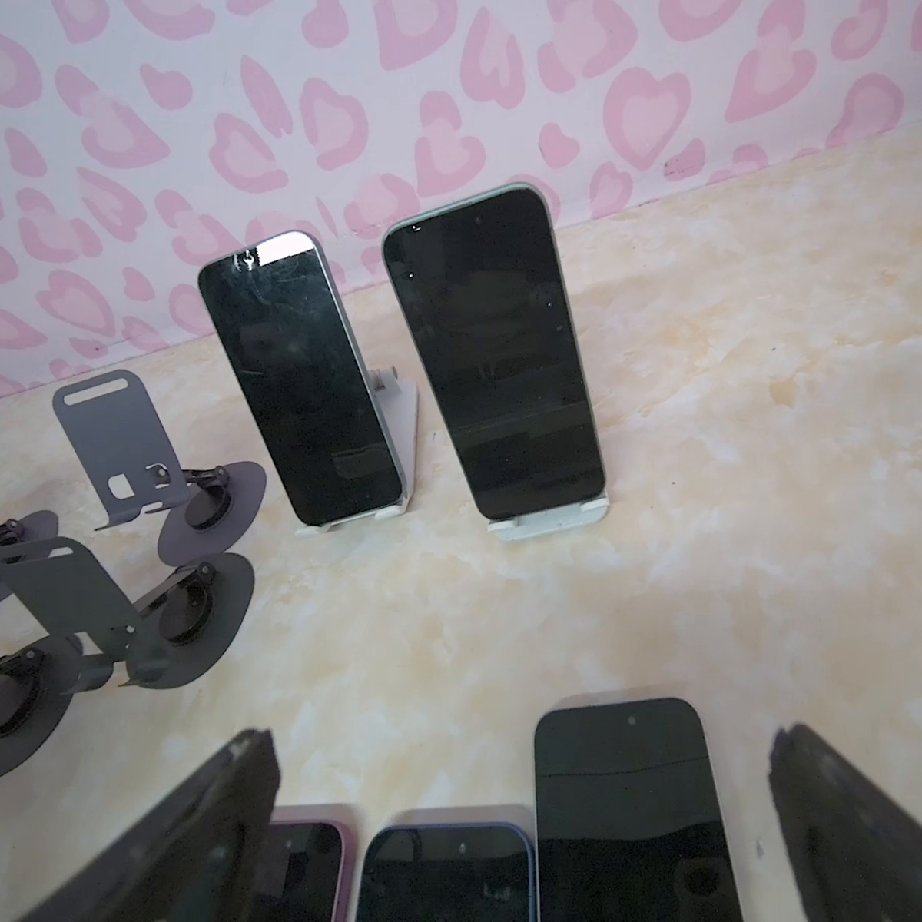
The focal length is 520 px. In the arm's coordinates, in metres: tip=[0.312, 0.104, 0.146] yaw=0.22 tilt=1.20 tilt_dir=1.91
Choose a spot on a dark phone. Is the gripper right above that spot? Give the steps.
Dark phone: at (633, 843)
Going straight down, the gripper lands at: (622, 852)
Gap right in the image ≈ 0.005 m
Gap up in the image ≈ 0.003 m
Image right, in the arm's axes = (cos(yaw), sin(yaw)) = (cos(0.22), sin(0.22)) = (0.976, 0.218)
Image up, in the arm's axes = (-sin(yaw), cos(yaw)) = (-0.218, 0.976)
Move = gap right * image right + gap up * image up = 0.005 * (0.976, 0.218) + 0.003 * (-0.218, 0.976) = (0.004, 0.004) m
New position = tip + move = (0.312, 0.104) + (0.004, 0.004) = (0.316, 0.108) m
Distance to move = sqrt(0.004^2 + 0.004^2) = 0.006 m
Lined up (within 0.02 m)? 0.006 < 0.02, so yes
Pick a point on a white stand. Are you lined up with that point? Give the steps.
White stand: at (582, 513)
Going straight down, the gripper lands at: (622, 852)
Gap right in the image ≈ -0.003 m
Gap up in the image ≈ 0.139 m
Image right, in the arm's axes = (cos(yaw), sin(yaw)) = (cos(0.22), sin(0.22)) = (0.976, 0.218)
Image up, in the arm's axes = (-sin(yaw), cos(yaw)) = (-0.218, 0.976)
Move = gap right * image right + gap up * image up = -0.003 * (0.976, 0.218) + 0.139 * (-0.218, 0.976) = (-0.033, 0.135) m
New position = tip + move = (0.312, 0.104) + (-0.033, 0.135) = (0.279, 0.239) m
Distance to move = sqrt((-0.033)^2 + 0.135^2) = 0.139 m
Lined up (within 0.02 m)? 0.139 >= 0.02, so no
